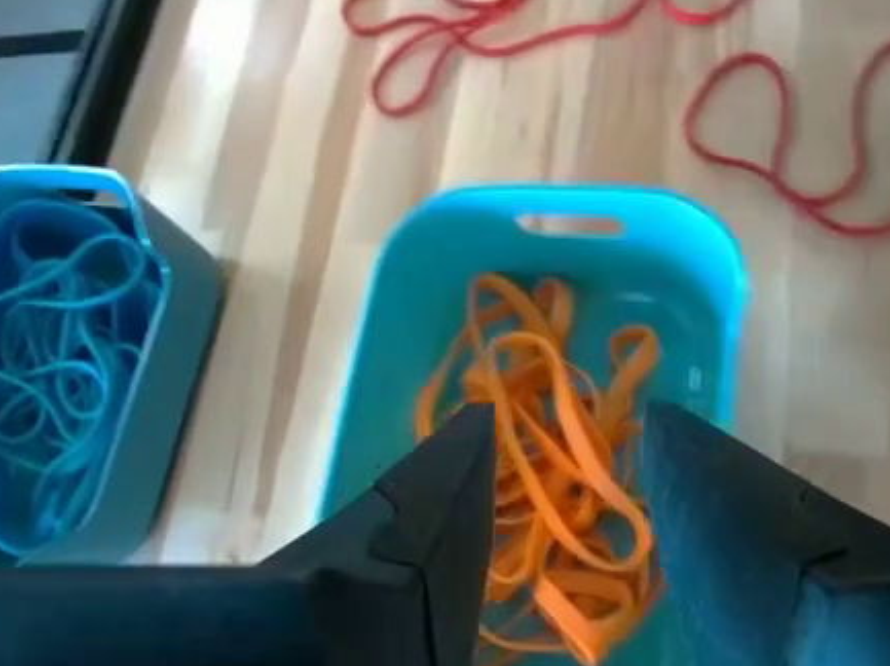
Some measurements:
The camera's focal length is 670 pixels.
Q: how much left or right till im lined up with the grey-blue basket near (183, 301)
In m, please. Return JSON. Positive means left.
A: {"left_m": 0.138}
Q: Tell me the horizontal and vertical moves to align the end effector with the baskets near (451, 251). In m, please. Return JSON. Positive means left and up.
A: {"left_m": 0.031, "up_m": 0.003}
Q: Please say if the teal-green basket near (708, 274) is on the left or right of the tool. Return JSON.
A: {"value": "right"}
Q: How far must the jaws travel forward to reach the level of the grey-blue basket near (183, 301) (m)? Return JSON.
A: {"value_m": 0.143}
